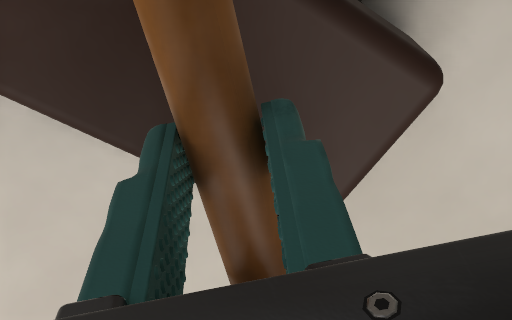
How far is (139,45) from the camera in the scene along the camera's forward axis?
0.201 m

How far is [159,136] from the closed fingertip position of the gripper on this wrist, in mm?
23

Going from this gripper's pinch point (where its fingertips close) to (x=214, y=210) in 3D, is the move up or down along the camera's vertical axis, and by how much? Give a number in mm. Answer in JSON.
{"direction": "down", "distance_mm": 23}

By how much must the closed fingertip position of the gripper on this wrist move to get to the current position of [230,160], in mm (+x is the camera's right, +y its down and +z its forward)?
(2, 7, -16)

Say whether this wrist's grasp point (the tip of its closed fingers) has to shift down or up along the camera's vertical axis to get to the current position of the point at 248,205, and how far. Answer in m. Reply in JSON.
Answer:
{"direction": "down", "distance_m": 0.021}

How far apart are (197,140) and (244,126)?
0.56 inches

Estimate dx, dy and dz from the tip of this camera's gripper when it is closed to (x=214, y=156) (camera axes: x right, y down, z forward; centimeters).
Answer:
(-0.2, 0.6, -1.7)

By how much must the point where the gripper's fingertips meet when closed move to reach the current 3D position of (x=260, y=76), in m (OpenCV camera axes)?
(0.012, -0.031, 0.060)

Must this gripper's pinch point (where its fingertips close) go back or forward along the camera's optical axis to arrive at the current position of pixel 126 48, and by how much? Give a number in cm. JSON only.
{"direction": "forward", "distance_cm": 4.9}

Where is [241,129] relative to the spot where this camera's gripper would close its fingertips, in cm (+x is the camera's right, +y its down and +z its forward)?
(0.6, -0.2, -1.9)

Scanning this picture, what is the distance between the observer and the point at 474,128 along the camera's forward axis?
306 mm

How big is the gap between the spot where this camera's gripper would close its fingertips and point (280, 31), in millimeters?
72

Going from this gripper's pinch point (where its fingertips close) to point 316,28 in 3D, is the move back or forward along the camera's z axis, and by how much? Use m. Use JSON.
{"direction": "forward", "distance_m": 0.050}

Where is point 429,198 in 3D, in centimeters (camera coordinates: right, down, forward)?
(12.6, 2.8, 33.6)

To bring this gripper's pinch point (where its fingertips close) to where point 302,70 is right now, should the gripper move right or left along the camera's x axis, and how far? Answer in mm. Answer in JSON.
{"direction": "right", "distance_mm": 31}

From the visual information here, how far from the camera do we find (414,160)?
0.317 metres

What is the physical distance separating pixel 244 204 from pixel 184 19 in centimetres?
5.9

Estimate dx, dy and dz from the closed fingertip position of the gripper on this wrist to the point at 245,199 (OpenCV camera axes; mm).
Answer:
(6, 19, -8)

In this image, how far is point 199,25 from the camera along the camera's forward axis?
0.380ft

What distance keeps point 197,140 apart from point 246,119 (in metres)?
0.015
